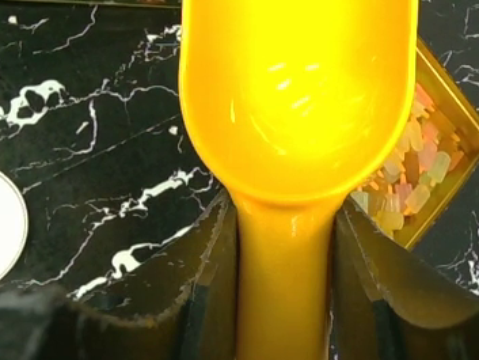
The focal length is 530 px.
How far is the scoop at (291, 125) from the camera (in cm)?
12.6
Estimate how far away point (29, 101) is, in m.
0.36
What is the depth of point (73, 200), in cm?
35.8
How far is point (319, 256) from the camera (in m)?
0.12
